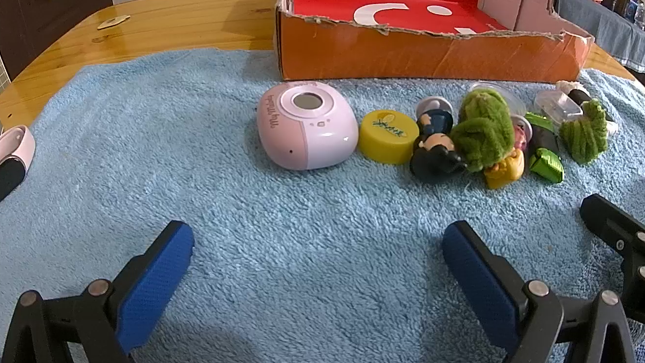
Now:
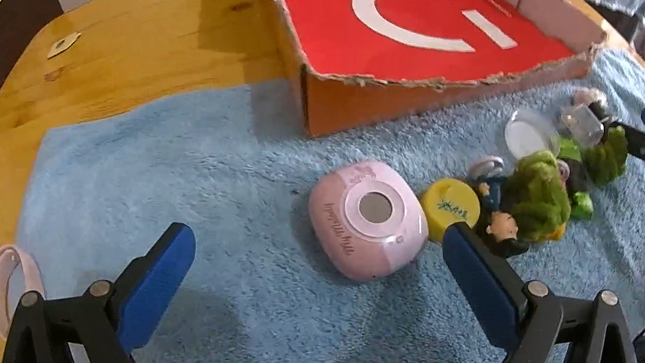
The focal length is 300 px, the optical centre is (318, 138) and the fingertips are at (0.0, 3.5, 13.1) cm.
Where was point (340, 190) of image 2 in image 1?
[282, 89]
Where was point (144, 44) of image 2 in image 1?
[177, 26]
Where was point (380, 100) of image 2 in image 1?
[336, 42]
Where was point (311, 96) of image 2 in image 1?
[283, 37]
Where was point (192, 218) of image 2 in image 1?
[171, 118]
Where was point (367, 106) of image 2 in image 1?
[329, 53]
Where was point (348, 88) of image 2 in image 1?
[308, 25]
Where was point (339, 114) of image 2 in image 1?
[306, 58]
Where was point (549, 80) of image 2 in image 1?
[529, 74]
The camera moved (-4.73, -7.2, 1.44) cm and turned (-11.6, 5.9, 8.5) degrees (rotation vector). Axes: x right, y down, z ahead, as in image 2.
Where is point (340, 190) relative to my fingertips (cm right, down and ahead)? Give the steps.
Match in image 1: (282, 89)
Lens distortion: small
With the camera's turn undone = (282, 89) rotated by (11.6, -5.9, -8.5) degrees = (235, 31)
Shift in y = 31 − 190 = -159 px
Pixels from centre = 31 − 138 = -107 px
Depth = (focal length × move down − pixels from centre × move ahead) ÷ shift = (300 × (-7.2) − (-107) × 1.44) ÷ (-159) = (-2160 − (-154.08)) ÷ (-159) = -2005.92 ÷ (-159) = 12.6 cm
Right of the camera = (x − centre x) × depth ÷ focal length = (340 − 318) × 12.6 ÷ 300 = 0.9 cm
Down from the camera = (y − centre y) × depth ÷ focal length = (190 − 138) × 12.6 ÷ 300 = 2.2 cm
Offset = (right, down, depth) − fingertips = (0.9, 2.2, 12.6) − (0.0, 3.5, 13.1) = (0.9, -1.3, -0.5) cm
Between the fingers? maybe
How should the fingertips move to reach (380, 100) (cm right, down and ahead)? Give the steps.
Match in image 1: (336, 42)
Lens distortion: small
With the camera's turn undone = (336, 42) rotated by (11.6, -5.9, -8.5) degrees = (285, -30)
Shift in y = -30 − 100 = -130 px
Pixels from centre = -30 − 138 = -168 px
Depth = (focal length × move down − pixels from centre × move ahead) ÷ shift = (300 × (-7.2) − (-168) × 1.44) ÷ (-130) = (-2160 − (-241.92)) ÷ (-130) = -1918.08 ÷ (-130) = 14.8 cm
Right of the camera = (x − centre x) × depth ÷ focal length = (380 − 318) × 14.8 ÷ 300 = 3.1 cm
Down from the camera = (y − centre y) × depth ÷ focal length = (100 − 138) × 14.8 ÷ 300 = -1.9 cm
Offset = (right, down, depth) − fingertips = (3.1, -1.9, 14.8) − (0.0, 3.5, 13.1) = (3.1, -5.4, 1.7) cm
Between the fingers? no
